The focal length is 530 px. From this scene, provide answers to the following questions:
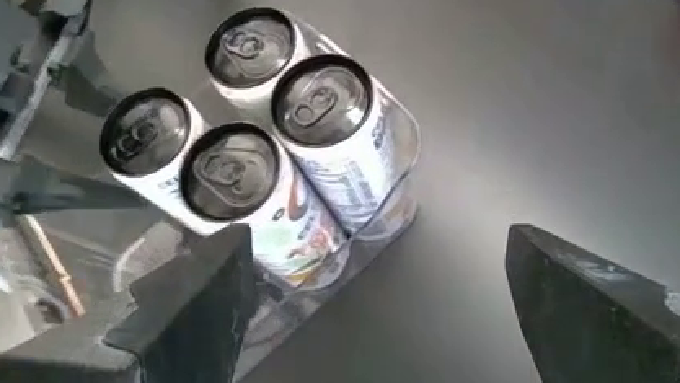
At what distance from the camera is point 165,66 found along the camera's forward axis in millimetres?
527

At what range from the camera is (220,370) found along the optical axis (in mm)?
88

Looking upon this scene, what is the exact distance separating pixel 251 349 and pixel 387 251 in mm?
123

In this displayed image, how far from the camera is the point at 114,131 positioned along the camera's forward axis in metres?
0.300

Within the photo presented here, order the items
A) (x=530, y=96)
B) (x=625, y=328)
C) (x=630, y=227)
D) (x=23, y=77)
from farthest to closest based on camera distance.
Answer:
(x=530, y=96) → (x=630, y=227) → (x=23, y=77) → (x=625, y=328)

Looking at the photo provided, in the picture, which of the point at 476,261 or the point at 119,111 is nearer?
the point at 119,111

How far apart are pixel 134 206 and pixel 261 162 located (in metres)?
0.115

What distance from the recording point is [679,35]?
0.407m

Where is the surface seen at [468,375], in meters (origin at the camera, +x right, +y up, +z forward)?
(0.084, -0.120, 0.355)

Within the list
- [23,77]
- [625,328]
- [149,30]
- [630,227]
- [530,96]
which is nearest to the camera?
[625,328]

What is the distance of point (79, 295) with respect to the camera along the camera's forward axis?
0.444 meters

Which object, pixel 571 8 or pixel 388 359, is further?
pixel 571 8

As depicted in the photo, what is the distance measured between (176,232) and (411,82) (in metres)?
0.237

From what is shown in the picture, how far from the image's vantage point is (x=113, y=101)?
1.112 ft

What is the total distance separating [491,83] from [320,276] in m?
0.211

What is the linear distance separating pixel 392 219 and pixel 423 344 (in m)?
0.090

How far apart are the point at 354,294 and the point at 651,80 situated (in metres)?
0.276

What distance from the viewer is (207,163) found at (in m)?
0.275

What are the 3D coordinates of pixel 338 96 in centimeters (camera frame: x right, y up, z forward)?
(-0.1, 4.8, 26.6)

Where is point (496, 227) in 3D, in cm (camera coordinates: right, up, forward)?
(11.3, -2.5, 38.6)

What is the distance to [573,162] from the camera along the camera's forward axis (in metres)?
0.390

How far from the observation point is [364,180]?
0.287 m

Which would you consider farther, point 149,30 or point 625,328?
point 149,30
